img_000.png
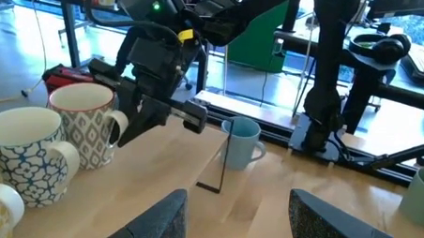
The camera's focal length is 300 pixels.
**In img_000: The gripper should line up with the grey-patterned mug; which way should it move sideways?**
left

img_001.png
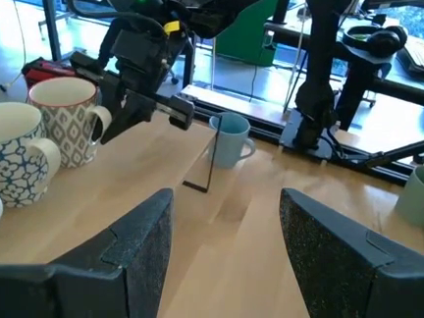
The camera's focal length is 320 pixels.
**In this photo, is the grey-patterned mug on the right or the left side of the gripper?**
left

